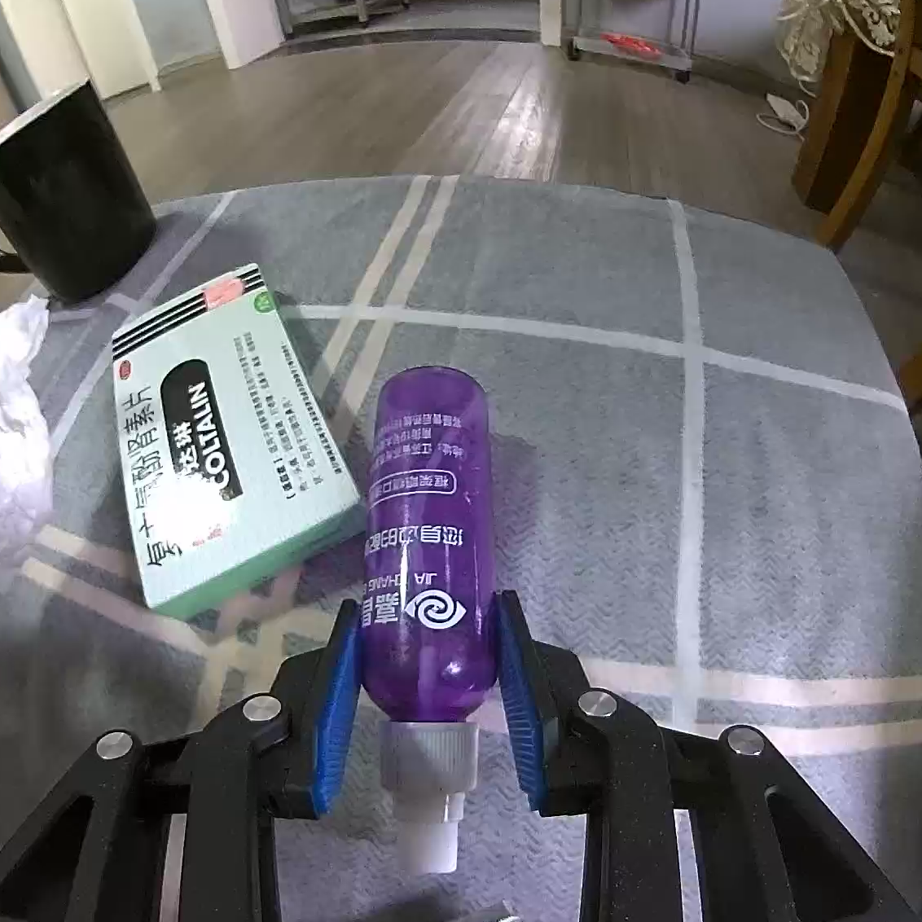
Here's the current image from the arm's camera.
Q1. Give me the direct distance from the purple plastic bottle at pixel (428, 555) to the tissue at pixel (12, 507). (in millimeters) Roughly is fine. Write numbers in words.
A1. one hundred twenty-five millimetres

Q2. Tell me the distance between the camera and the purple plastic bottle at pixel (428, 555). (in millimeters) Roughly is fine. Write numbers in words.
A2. one hundred nine millimetres

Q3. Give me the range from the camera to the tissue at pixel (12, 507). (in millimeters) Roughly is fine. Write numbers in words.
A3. one hundred eleven millimetres

